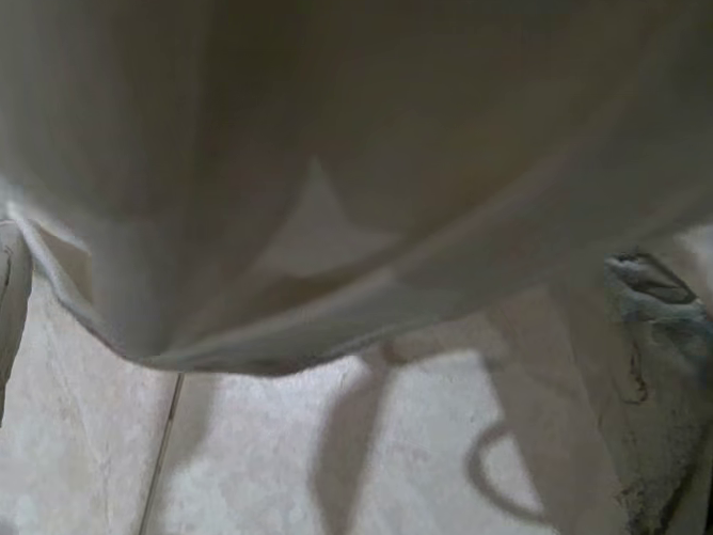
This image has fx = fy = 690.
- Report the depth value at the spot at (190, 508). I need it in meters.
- Approximately 0.389 meters.
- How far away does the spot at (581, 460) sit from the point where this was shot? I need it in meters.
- Approximately 0.398 meters.
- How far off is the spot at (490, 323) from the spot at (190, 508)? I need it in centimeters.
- Approximately 19.9 centimeters.
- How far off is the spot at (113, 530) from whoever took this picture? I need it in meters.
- Approximately 0.388 meters.
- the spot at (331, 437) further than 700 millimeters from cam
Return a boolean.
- False
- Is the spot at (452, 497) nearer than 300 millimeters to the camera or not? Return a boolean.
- False
